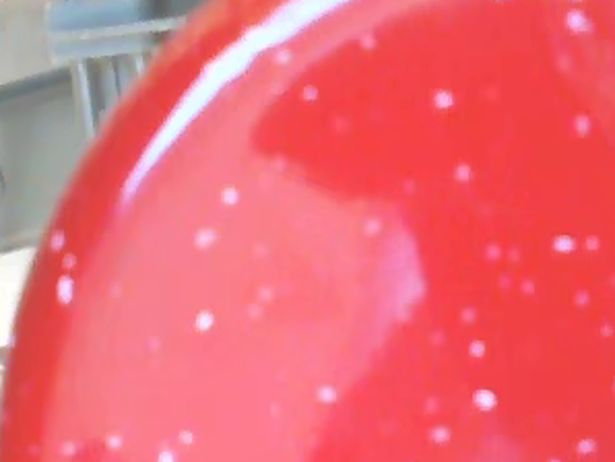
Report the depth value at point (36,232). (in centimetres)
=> 23.5 centimetres
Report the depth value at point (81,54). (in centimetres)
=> 19.0 centimetres
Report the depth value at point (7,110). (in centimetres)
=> 22.9 centimetres
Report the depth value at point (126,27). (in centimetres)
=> 18.9 centimetres
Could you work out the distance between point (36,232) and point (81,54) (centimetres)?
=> 5.5 centimetres
